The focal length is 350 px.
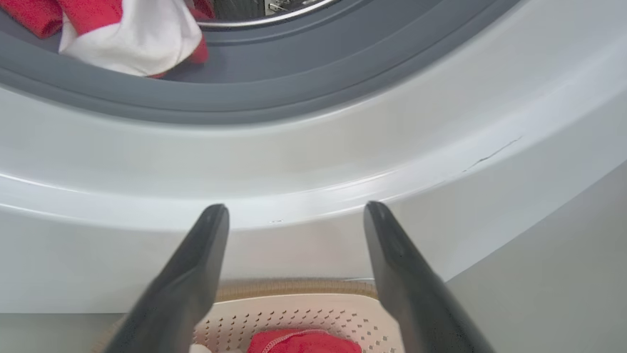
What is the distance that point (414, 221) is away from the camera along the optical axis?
0.272 m

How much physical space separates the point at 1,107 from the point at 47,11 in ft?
0.181

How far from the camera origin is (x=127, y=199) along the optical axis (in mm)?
230

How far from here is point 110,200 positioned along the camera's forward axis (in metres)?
0.227

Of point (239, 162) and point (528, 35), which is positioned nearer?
point (528, 35)

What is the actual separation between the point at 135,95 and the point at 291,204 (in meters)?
0.126

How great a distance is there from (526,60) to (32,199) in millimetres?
299

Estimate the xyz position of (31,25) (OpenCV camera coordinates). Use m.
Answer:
(-0.140, -0.075, 0.154)

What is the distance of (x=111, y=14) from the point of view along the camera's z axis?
166 millimetres

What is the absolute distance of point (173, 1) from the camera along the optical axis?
18.1cm

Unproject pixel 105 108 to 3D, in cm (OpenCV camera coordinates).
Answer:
(-11.0, -3.5, 17.2)

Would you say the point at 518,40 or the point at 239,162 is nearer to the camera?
the point at 518,40

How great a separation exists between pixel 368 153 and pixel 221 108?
0.099 m

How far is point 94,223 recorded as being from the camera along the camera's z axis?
0.739 ft

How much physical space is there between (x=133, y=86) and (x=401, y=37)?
13.4cm

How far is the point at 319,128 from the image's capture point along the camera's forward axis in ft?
0.677

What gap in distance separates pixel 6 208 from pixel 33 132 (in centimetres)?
6.1

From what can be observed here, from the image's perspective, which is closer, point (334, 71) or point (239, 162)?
point (334, 71)

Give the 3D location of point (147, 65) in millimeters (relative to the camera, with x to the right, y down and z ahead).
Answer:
(-90, -60, 177)

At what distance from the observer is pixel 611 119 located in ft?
0.640

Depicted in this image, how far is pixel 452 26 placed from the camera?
0.503 ft
